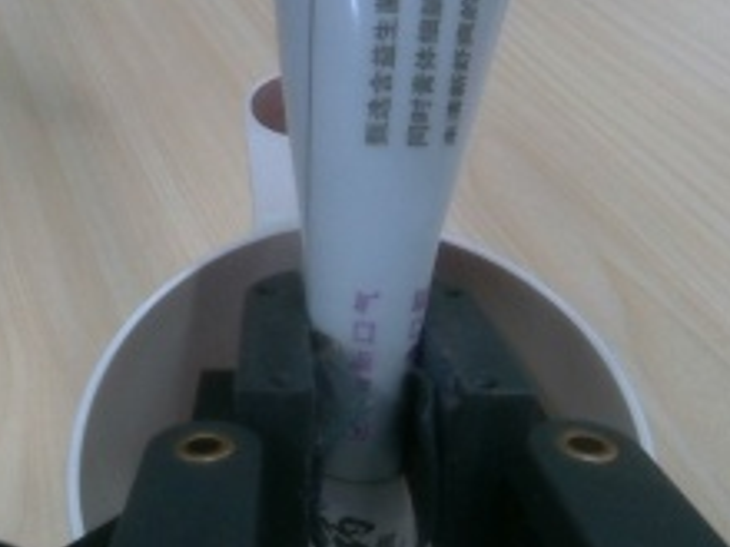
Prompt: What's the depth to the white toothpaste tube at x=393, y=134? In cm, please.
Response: 7.3

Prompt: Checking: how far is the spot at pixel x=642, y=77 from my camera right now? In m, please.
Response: 0.315

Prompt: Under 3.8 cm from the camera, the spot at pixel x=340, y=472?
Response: nope

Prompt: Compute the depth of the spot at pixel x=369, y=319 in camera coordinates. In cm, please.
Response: 8.3

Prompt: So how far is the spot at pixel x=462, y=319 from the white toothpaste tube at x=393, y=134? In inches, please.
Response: 1.2

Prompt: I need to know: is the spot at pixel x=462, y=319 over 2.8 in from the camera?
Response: yep

